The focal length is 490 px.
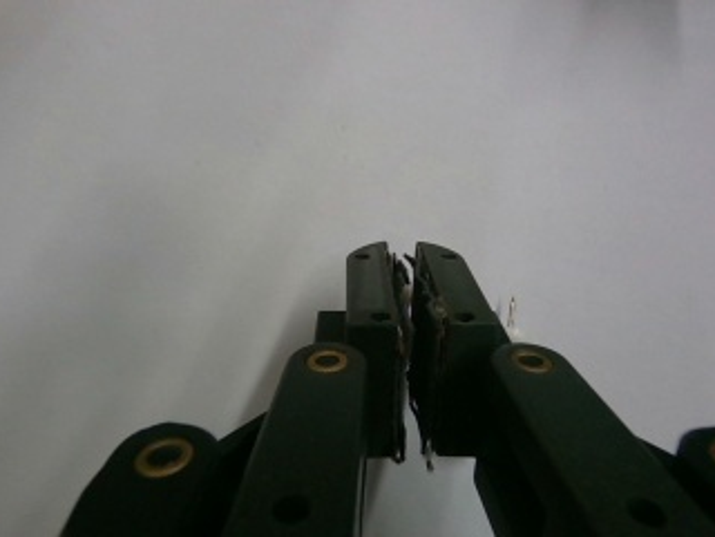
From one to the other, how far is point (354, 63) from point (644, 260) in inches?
4.44

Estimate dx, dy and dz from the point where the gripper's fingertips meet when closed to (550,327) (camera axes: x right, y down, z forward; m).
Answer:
(0.042, 0.008, 0.014)

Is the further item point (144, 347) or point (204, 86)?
point (204, 86)

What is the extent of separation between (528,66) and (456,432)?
0.15 m

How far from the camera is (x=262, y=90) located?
0.511 ft

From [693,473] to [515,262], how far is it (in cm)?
8.4

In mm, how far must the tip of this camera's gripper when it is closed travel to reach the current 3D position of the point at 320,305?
20

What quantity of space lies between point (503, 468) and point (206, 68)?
0.15 m

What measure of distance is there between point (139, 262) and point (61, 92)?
6.6cm

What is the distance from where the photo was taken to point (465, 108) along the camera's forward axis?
0.538 feet

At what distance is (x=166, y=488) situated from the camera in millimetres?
52

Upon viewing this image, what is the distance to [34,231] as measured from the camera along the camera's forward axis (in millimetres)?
121

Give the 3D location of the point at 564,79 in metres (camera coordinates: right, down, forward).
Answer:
(0.077, -0.070, 0.179)

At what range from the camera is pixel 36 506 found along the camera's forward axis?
0.09 metres

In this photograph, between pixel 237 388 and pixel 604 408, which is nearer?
pixel 604 408

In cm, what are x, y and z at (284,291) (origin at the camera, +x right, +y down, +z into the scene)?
(-1.8, 0.6, 12.2)

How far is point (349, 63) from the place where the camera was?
16.8 cm

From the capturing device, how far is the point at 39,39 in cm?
15.4

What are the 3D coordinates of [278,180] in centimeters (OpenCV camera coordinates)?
(-2.3, -2.5, 13.9)

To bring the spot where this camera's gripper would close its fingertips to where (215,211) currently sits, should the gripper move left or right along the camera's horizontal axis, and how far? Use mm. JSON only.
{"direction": "left", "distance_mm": 47}

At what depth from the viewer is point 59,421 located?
0.10 metres

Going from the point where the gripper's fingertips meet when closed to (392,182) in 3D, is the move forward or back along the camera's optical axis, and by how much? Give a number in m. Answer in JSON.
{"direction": "forward", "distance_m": 0.031}

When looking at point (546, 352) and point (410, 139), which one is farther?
point (410, 139)

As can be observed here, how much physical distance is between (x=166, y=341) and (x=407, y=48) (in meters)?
0.13

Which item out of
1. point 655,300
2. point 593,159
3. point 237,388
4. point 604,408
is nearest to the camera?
point 604,408

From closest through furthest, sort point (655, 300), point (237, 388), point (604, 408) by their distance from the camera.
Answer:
point (604, 408) → point (237, 388) → point (655, 300)

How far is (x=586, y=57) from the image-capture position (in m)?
0.19
